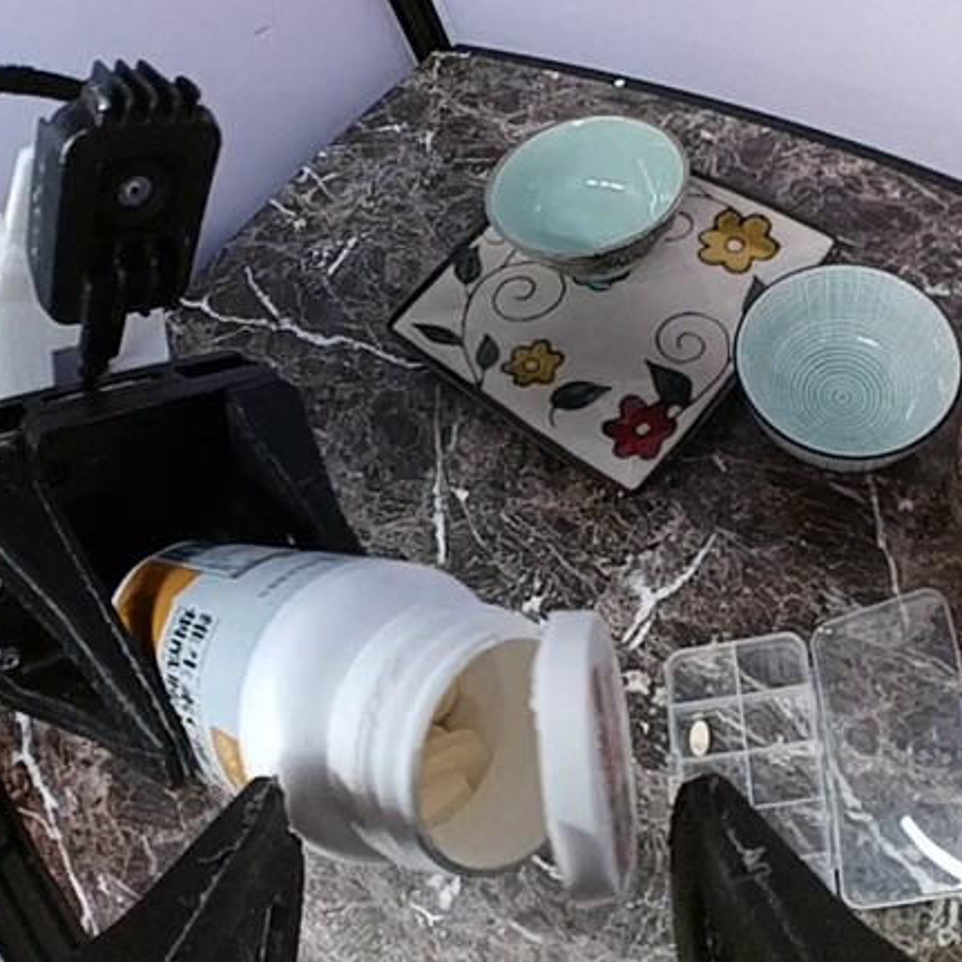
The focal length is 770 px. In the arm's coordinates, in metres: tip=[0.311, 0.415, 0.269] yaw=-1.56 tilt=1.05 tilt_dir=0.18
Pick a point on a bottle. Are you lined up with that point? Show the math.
Bottle: at (443, 733)
Where the gripper would land if it went straight down: (485, 816)
Offset right in the image ≈ -0.002 m
Offset up in the image ≈ 0.010 m
Image right, in the arm's axes = (cos(yaw), sin(yaw)) = (cos(-1.56), sin(-1.56)) = (0.011, -1.000)
Image up, in the arm's axes = (-sin(yaw), cos(yaw)) = (1.000, 0.011)
Move = offset right × image right + offset up × image up = -0.002 × (0.011, -1.000) + 0.010 × (1.000, 0.011) = (0.010, 0.002) m
Target = tip + move = (0.311, 0.415) + (0.010, 0.002) = (0.321, 0.417) m
Distance to move = √(0.010² + 0.002²) = 0.010 m
Lined up (within 0.02 m)? 0.010 < 0.02, so yes
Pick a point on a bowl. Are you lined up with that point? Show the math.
Bowl: at (849, 360)
Where the gripper would land if it went straight down: (485, 816)
Offset right in the image ≈ 0.128 m
Offset up in the image ≈ 0.220 m
Image right, in the arm's axes = (cos(yaw), sin(yaw)) = (cos(-1.56), sin(-1.56)) = (0.011, -1.000)
Image up, in the arm's axes = (-sin(yaw), cos(yaw)) = (1.000, 0.011)
Move = offset right × image right + offset up × image up = 0.128 × (0.011, -1.000) + 0.220 × (1.000, 0.011) = (0.221, -0.126) m
Target = tip + move = (0.311, 0.415) + (0.221, -0.126) = (0.532, 0.289) m
Distance to move = √(0.221² + (-0.126)²) = 0.254 m
Lined up (within 0.02 m)? 0.254 ≥ 0.02, so no
